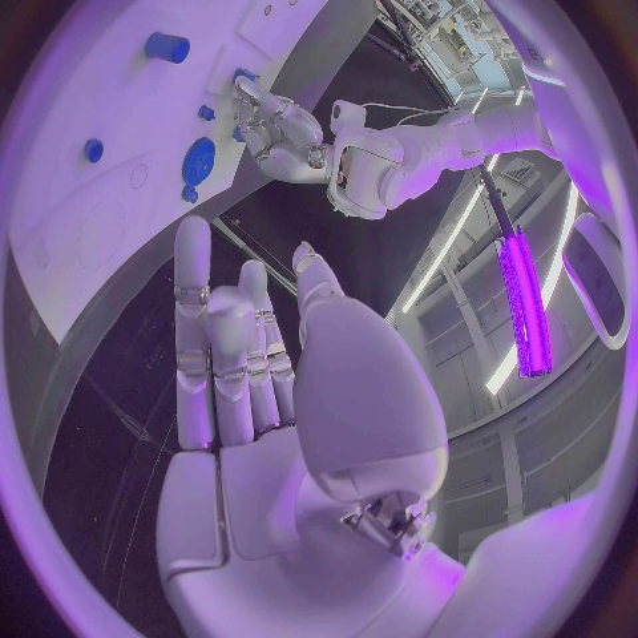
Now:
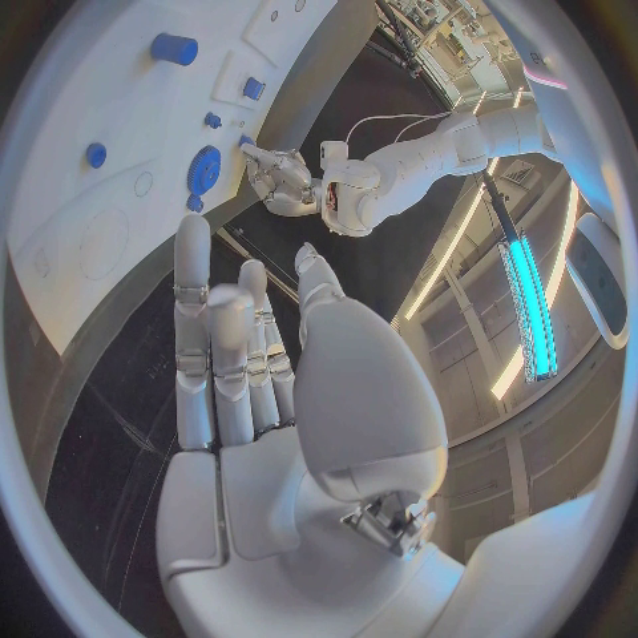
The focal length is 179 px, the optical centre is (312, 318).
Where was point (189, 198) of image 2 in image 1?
[184, 189]
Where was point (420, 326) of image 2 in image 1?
[417, 319]
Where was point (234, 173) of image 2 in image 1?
[229, 164]
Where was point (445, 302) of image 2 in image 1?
[442, 296]
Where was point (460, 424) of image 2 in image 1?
[455, 418]
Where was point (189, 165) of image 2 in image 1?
[183, 157]
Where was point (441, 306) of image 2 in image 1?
[438, 300]
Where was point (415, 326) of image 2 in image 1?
[412, 319]
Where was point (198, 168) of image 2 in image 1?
[193, 159]
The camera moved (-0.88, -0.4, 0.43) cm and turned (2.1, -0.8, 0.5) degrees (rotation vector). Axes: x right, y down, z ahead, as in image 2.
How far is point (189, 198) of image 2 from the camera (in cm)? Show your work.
Same point in image 1: (184, 189)
Lens distortion: too large to triangulate
Depth by eye ≈ 19.3 cm
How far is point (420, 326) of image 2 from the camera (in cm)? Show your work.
Same point in image 1: (417, 319)
Lens distortion: too large to triangulate
Depth by eye ≈ 280.8 cm
